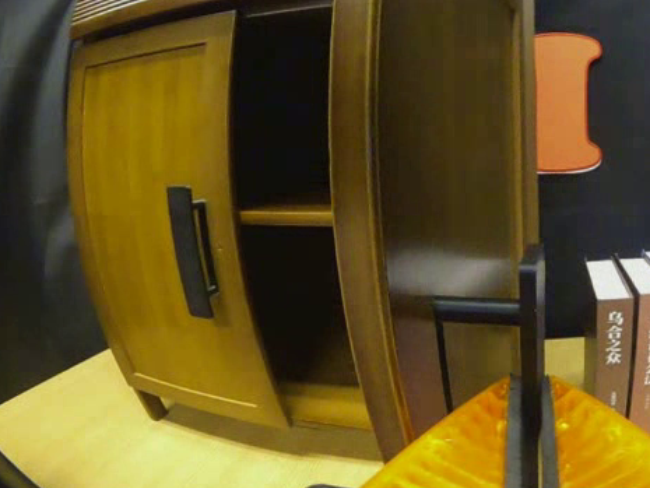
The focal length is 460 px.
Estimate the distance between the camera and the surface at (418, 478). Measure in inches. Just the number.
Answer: 3.6
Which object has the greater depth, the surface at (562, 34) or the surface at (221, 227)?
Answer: surface at (562, 34)
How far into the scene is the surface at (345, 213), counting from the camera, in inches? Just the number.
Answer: 5.4
